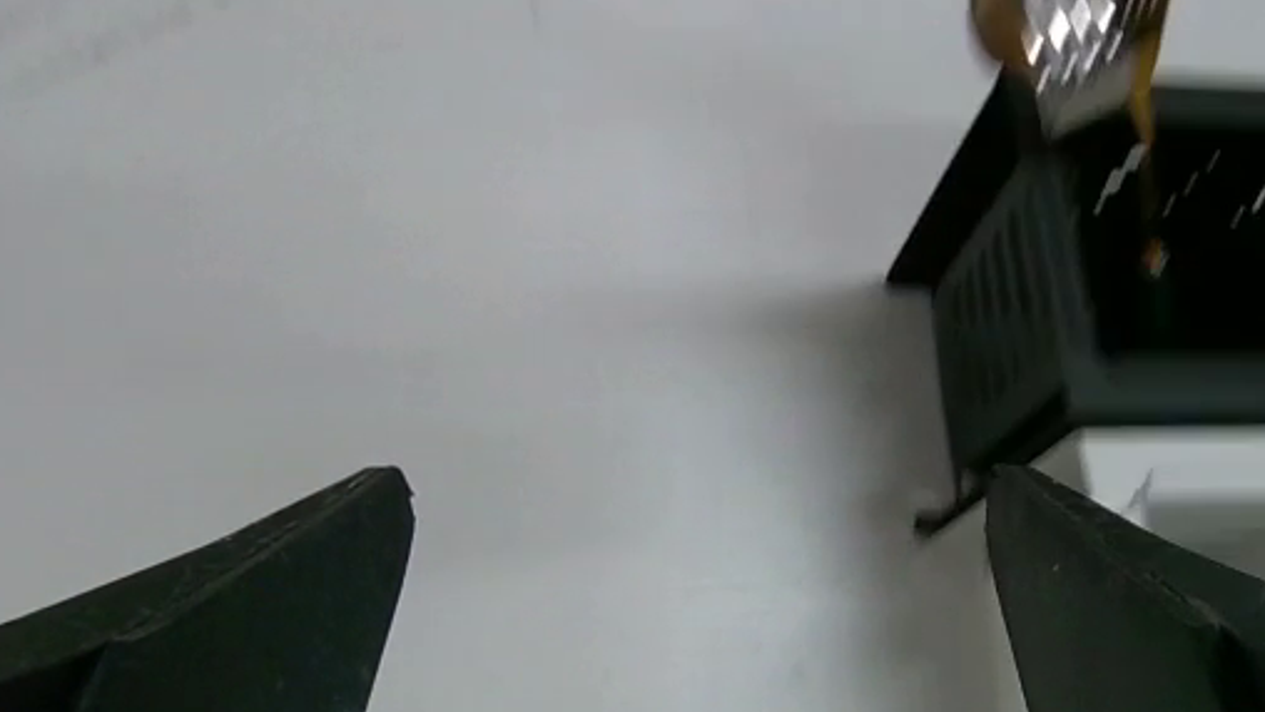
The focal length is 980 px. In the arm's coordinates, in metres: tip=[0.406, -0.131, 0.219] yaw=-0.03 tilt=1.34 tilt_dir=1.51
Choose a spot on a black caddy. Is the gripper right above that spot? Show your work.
Black caddy: pixel (1171, 270)
Where the gripper would land: (639, 684)
Offset right in the picture ≈ 0.158 m
Offset up in the picture ≈ 0.112 m
Picture right, in the arm's axes = (cos(yaw), sin(yaw)) = (cos(-0.03), sin(-0.03)) = (1.000, -0.030)
Picture up, in the arm's axes = (-sin(yaw), cos(yaw)) = (0.030, 1.000)
Move = offset right × picture right + offset up × picture up = 0.158 × (1.000, -0.030) + 0.112 × (0.030, 1.000) = (0.161, 0.107) m
Target = tip + move = (0.406, -0.131) + (0.161, 0.107) = (0.567, -0.024) m
Length of the move = √(0.161² + 0.107²) = 0.193 m
Lined up (within 0.02 m)? 0.193 ≥ 0.02, so no
